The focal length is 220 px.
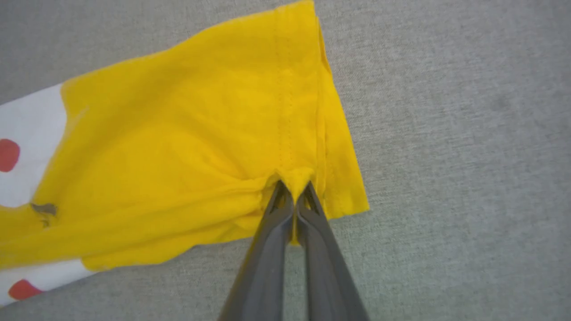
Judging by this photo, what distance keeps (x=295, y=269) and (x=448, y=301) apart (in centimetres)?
7.0

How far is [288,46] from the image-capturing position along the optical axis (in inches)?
4.41

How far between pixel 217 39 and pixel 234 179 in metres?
0.07

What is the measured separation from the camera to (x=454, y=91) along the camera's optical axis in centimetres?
10.5

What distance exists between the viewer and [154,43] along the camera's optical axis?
12.9 centimetres

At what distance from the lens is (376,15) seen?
116 millimetres

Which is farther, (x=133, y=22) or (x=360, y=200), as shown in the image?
(x=133, y=22)

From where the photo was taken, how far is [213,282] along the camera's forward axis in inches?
4.22

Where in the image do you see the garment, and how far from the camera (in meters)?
(200, 147), 0.117 meters

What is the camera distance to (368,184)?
10.3 cm

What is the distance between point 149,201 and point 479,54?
0.19 meters

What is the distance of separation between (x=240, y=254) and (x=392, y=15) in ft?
0.48

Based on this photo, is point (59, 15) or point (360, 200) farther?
point (59, 15)

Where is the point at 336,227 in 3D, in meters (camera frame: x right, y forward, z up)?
(0.024, 0.103, -0.032)

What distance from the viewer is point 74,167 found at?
12.4 cm

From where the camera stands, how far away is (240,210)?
0.341 ft

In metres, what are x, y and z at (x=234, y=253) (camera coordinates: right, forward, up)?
(-0.025, 0.108, -0.046)
